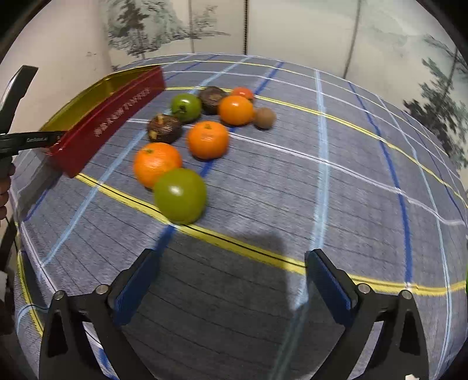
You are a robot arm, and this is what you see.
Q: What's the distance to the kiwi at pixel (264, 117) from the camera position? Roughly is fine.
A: 18 cm.
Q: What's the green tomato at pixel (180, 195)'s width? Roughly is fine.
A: 4 cm.
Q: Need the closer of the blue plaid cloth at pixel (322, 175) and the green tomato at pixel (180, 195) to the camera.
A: The green tomato.
